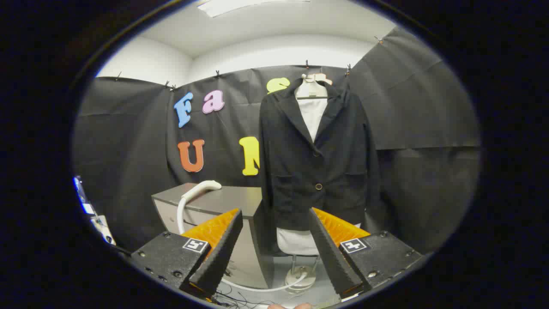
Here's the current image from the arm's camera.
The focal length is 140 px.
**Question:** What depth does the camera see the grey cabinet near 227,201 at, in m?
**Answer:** about 0.475 m

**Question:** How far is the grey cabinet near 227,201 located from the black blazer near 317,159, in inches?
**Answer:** about 14.6 in

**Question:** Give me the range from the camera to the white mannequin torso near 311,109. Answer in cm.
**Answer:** about 43.3 cm

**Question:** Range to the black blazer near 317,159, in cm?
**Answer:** about 41.4 cm

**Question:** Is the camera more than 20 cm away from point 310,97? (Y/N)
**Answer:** Y

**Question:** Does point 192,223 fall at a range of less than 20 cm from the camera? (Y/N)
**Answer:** N

